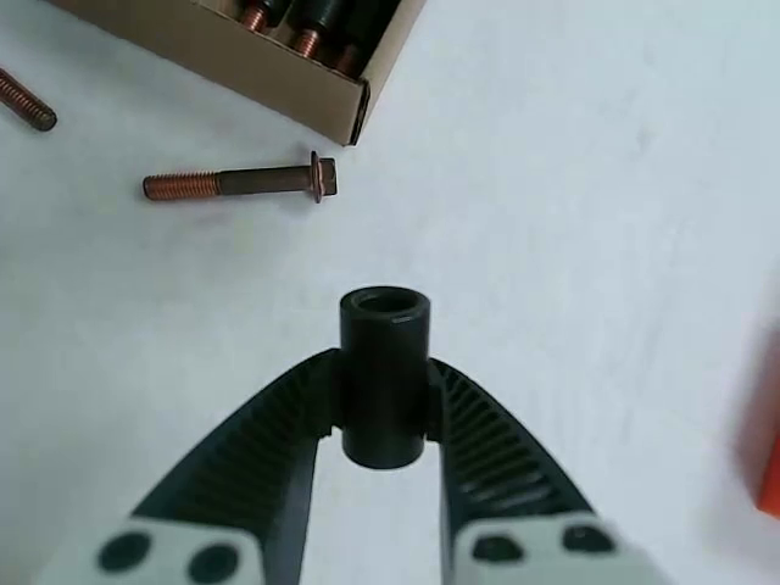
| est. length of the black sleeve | 4.4 centimetres |
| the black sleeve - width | 2.0 centimetres |
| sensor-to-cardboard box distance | 20.8 centimetres |
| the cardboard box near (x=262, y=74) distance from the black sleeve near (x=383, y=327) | 13.5 centimetres |
